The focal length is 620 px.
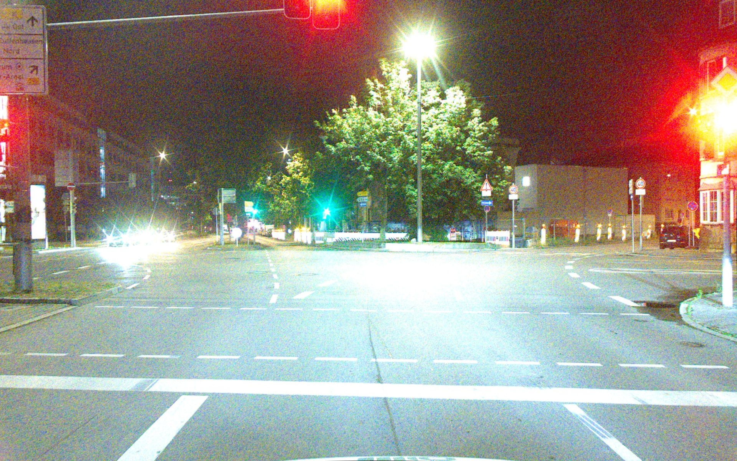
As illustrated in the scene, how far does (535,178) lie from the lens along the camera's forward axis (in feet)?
246

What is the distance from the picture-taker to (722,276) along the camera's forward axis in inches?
683

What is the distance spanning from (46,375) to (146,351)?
4.62ft

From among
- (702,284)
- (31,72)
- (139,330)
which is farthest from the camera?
(702,284)

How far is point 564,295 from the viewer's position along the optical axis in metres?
13.6

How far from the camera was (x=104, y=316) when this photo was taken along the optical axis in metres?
10.6

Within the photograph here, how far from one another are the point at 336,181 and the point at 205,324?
50286mm

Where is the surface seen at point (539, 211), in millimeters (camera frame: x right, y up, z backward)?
(19946, 1755, -74967)

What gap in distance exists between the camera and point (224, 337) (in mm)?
8561

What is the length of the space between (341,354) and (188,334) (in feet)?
8.67

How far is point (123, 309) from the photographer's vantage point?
11590 mm

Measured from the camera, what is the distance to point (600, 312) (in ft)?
36.6

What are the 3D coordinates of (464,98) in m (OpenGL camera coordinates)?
(6.32, 8.56, -43.60)

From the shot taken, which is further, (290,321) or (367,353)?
(290,321)

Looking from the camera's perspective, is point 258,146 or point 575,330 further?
point 258,146

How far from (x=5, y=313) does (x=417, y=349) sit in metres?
7.63

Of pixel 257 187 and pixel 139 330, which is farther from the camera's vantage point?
pixel 257 187

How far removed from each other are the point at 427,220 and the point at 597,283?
1229 inches

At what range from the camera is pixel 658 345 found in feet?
26.4

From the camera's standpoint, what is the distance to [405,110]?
4355 cm

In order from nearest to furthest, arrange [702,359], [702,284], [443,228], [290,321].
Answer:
1. [702,359]
2. [290,321]
3. [702,284]
4. [443,228]

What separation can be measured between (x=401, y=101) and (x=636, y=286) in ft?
97.8

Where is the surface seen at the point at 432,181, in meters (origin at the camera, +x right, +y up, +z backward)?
(4.26, 3.18, -45.80)
